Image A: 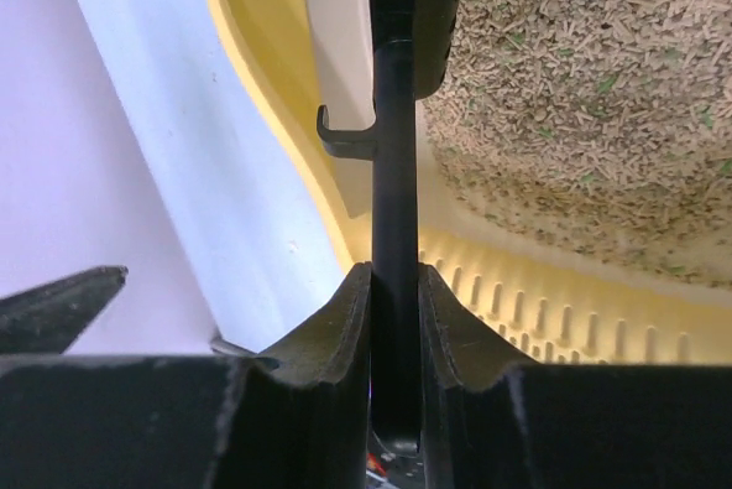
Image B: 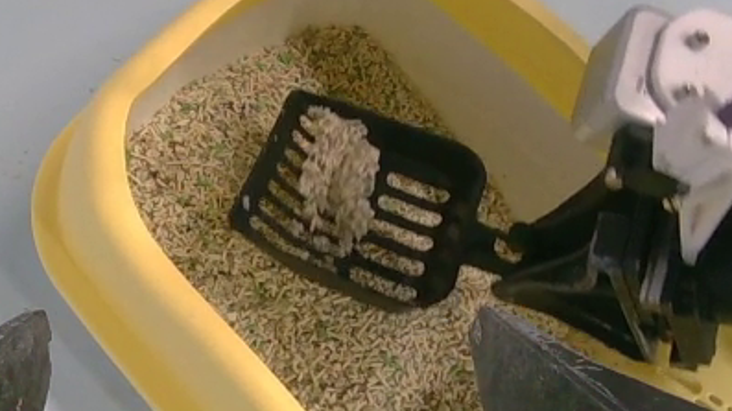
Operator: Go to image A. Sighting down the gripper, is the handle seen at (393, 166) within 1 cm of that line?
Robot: no
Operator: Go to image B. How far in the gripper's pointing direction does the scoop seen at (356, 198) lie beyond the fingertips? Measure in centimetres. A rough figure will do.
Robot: 17 cm more.
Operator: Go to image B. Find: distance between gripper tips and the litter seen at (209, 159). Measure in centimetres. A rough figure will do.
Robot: About 26 cm.
